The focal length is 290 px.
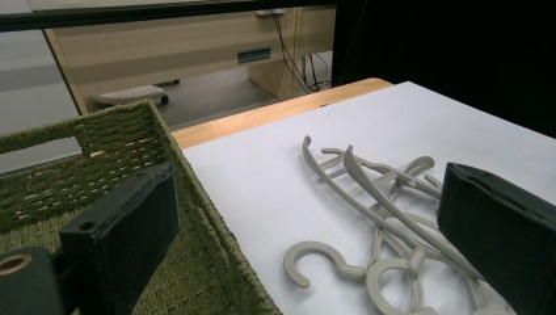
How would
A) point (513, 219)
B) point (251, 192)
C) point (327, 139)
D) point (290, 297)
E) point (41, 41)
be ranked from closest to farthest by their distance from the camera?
point (513, 219), point (290, 297), point (251, 192), point (327, 139), point (41, 41)

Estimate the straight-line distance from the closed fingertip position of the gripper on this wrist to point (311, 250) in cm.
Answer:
21.9

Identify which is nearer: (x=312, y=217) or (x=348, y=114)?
(x=312, y=217)

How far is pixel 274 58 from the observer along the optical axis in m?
1.715

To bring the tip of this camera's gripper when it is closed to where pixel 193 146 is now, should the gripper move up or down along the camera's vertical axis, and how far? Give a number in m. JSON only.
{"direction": "up", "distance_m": 0.027}

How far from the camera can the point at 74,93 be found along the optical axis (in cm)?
120.9

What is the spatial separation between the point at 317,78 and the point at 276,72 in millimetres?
324

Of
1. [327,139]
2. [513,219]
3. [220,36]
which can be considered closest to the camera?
[513,219]

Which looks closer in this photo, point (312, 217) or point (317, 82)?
point (312, 217)

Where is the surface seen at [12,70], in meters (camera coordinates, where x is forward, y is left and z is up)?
(1.037, 0.976, 0.320)

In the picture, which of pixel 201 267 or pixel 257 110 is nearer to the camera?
pixel 201 267

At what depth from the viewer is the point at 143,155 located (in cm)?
36.5

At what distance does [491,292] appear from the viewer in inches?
10.98

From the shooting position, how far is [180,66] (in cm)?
141.8

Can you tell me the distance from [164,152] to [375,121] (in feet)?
1.275

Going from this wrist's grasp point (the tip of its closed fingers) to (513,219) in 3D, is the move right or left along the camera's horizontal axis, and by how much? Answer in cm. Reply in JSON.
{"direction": "right", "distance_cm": 4.5}

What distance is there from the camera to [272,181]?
40.2 cm

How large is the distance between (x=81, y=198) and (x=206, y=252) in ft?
0.583

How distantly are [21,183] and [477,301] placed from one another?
47.6 centimetres

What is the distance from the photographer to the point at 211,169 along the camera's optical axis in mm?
420

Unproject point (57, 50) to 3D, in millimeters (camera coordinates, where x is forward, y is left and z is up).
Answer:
(1105, 868, 419)

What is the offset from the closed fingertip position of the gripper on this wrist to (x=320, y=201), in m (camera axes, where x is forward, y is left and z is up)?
(0.259, -0.045, -0.050)

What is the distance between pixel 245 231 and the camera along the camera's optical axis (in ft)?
1.086

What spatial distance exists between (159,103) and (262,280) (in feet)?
6.058

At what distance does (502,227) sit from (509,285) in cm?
1.4

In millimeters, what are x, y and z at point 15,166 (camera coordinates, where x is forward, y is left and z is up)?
(1180, 1101, -36)

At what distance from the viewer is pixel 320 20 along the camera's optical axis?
1.734m
